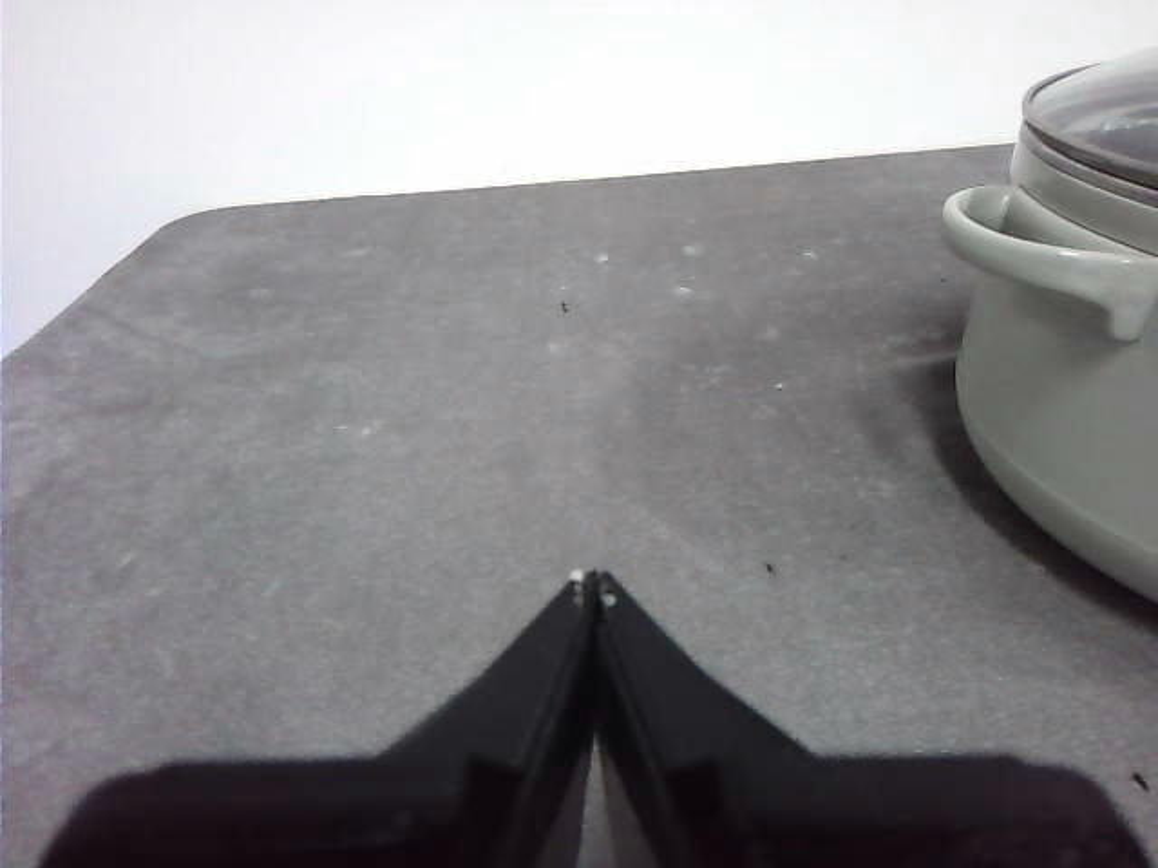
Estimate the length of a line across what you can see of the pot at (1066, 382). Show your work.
Actual size ≈ 17.1 cm
Opposite edges: (1050, 76), (1050, 534)
Apparent size = 534 − 76 = 458 px
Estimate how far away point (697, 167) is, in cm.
74.7
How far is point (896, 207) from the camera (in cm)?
62.0
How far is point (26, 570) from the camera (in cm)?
33.2
